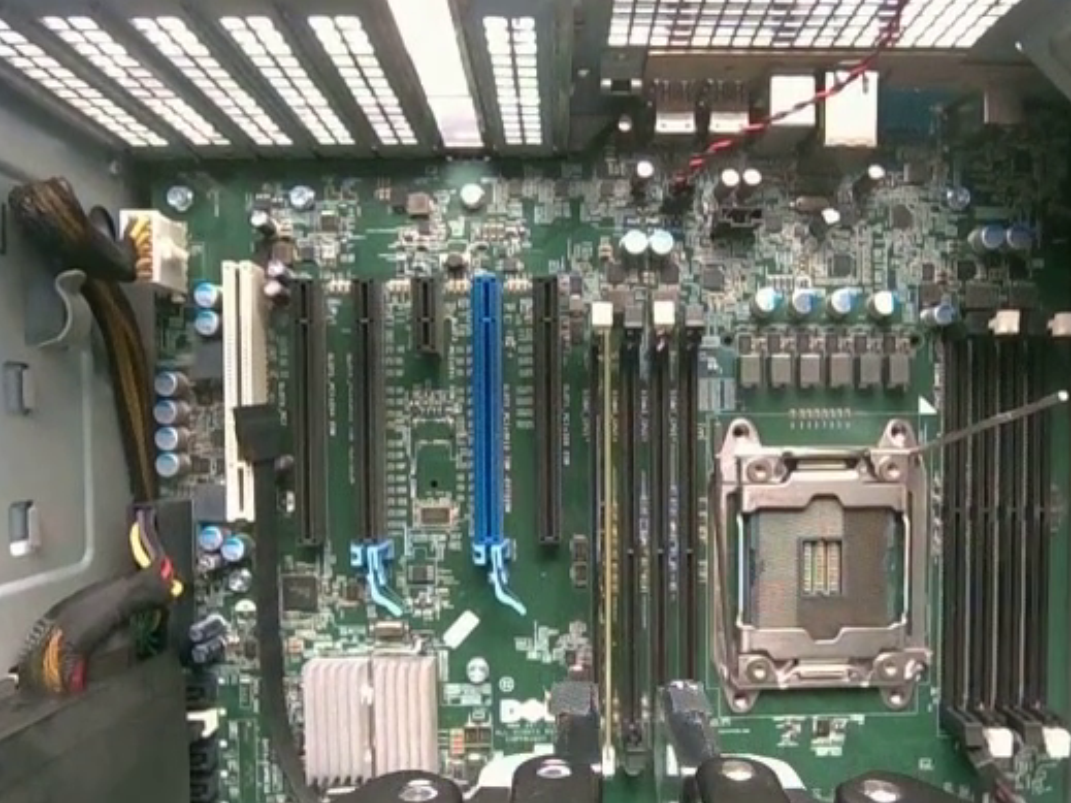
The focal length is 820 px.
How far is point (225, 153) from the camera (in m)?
0.27
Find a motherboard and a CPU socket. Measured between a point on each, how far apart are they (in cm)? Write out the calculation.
Motherboard: pixel (830, 312), depth ≈ 28.2 cm
CPU socket: pixel (822, 539), depth ≈ 28.4 cm
Offset across the image ≈ 7.9 cm
Depth offset = 28.4 - 28.2 = 0.2 cm
Total distance = √(offset across the image² + depth offset²) = √(7.9² + 0.2²) = 7.9 cm
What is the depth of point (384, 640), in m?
0.28
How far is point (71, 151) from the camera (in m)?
0.24
